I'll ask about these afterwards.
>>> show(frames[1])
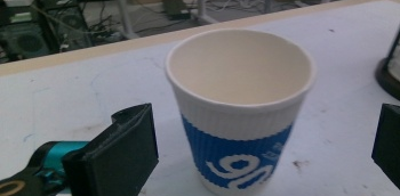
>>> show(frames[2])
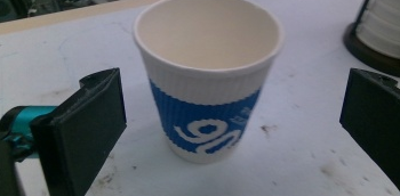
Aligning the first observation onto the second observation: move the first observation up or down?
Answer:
Up
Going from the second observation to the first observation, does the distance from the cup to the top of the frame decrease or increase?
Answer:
Increase
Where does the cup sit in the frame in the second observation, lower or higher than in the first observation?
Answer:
Higher
